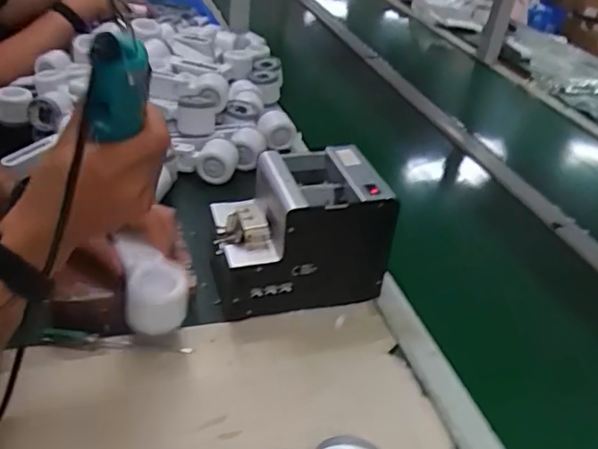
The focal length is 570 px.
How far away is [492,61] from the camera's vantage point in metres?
1.416

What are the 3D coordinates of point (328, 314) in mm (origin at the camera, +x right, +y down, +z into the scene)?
(34, 103, 644)

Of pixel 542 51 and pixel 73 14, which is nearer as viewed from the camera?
pixel 73 14

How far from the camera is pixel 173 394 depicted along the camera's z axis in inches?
20.93

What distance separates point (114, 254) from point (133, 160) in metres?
0.201

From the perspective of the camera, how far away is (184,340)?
58.8cm

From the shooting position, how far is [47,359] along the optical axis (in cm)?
54.5

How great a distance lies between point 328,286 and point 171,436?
228 mm

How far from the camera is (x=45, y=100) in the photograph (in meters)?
0.860

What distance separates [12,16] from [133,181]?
93.9cm

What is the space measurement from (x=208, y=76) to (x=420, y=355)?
1.818 ft

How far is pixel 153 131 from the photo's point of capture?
16.95 inches

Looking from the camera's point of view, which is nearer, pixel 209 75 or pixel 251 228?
pixel 251 228

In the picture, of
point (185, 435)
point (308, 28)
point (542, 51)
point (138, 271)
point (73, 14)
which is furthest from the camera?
point (308, 28)

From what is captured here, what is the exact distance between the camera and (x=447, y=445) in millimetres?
515

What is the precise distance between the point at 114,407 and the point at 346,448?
0.214 m

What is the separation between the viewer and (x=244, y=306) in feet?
1.994

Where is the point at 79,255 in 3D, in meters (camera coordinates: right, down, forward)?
(-0.224, 0.031, 0.574)

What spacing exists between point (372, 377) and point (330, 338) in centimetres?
6.6

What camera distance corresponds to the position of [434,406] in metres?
0.551

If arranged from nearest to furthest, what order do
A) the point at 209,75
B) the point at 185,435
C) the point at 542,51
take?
the point at 185,435 < the point at 209,75 < the point at 542,51

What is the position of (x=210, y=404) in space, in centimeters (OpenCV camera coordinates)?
(-8.3, 16.9, 52.9)
